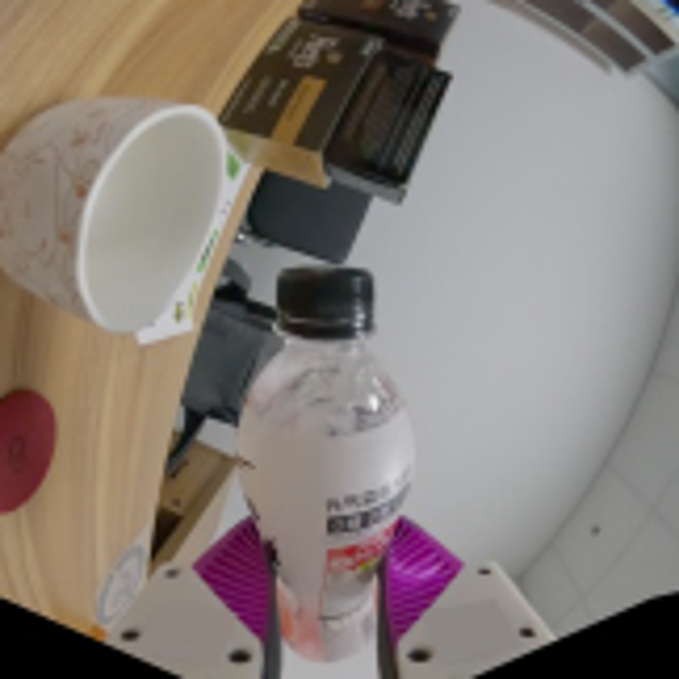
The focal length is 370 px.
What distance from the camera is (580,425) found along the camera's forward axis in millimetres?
1585

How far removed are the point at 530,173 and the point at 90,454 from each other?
71.61 inches

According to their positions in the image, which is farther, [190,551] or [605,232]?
[605,232]

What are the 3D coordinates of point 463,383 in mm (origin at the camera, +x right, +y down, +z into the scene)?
(556, 189, 1573)

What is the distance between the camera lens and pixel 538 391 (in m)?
1.565

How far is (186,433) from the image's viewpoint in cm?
107.7

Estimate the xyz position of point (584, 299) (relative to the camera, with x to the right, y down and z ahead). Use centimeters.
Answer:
(119.0, -22.1, 148.1)

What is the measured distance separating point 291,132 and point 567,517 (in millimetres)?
2349

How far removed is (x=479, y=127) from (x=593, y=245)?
2.550ft

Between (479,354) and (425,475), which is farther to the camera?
(425,475)

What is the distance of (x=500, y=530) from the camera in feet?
5.582

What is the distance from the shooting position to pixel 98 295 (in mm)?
125

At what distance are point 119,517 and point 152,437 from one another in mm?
114

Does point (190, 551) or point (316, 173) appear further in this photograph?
point (190, 551)

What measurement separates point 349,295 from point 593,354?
1918 millimetres

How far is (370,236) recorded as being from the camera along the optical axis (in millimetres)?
1492

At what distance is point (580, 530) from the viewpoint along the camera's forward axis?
60.59 inches

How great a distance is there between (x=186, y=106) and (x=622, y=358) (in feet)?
6.950

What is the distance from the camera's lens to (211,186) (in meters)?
0.149

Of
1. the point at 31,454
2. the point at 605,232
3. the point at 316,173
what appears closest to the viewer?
the point at 31,454

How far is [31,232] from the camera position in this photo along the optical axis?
8.0cm

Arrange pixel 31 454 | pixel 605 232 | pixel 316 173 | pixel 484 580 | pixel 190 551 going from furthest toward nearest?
pixel 605 232
pixel 190 551
pixel 316 173
pixel 31 454
pixel 484 580

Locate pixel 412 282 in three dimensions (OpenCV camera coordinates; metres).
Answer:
(0.309, -0.242, 1.515)
